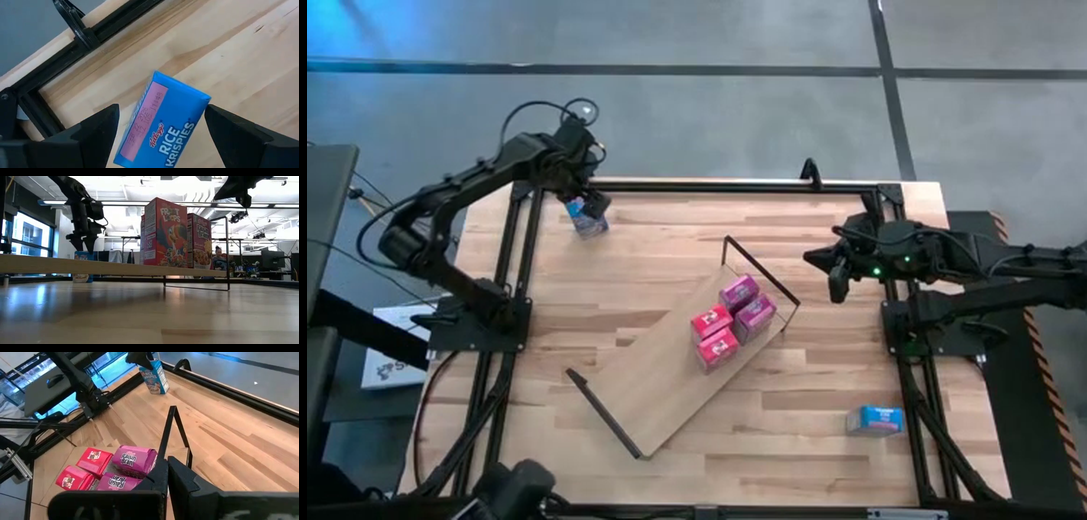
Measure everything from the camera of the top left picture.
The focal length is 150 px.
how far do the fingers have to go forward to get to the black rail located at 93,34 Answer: 10.0 cm along the approach axis.
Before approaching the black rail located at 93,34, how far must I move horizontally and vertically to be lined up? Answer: The move is 8.1 cm left and 5.0 cm up.
